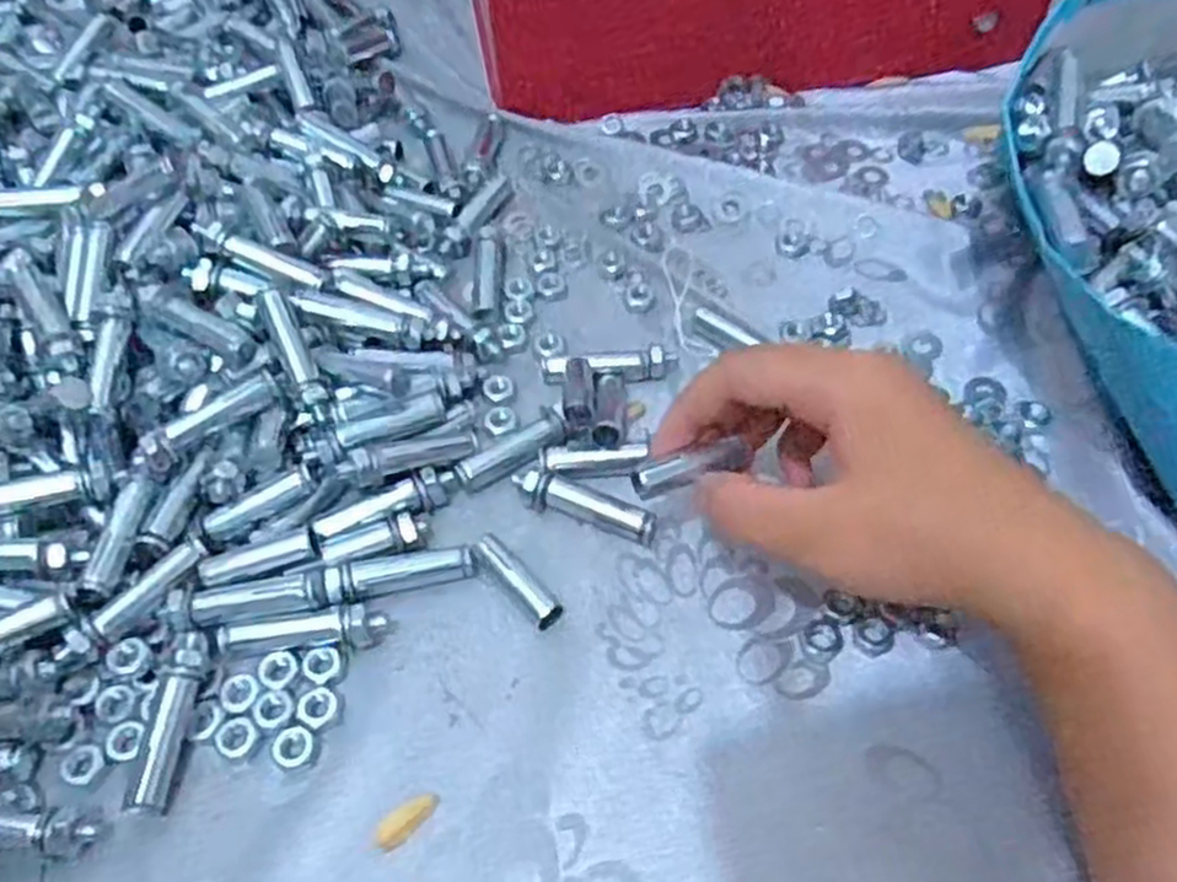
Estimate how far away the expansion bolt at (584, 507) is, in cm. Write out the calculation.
Edge pixels: (514, 482), (655, 527)
Physical size ≈ 5.4 cm
Size in pixels = √((655 - 514)² + (527 - 482)²) = 148 px
Focal length ≈ 940 px
Depth = focal length × physical size / size in pixels = 940 × 5.4 / 148 = 34.3 cm
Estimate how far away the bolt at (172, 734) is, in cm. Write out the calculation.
Edge pixels: (195, 632), (143, 813)
Physical size ≈ 6.0 cm
Size in pixels = √((195 - 143)² + (813 - 632)²) = 188 px
Depth = focal length × physical size / size in pixels = 940 × 6.0 / 188 = 30.0 cm
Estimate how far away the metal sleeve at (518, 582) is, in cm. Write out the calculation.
Edge pixels: (479, 540), (555, 622)
Physical size ≈ 3.9 cm
Size in pixels = √((555 - 479)² + (622 - 540)²) = 112 px
Depth = focal length × physical size / size in pixels = 940 × 3.9 / 112 = 32.7 cm
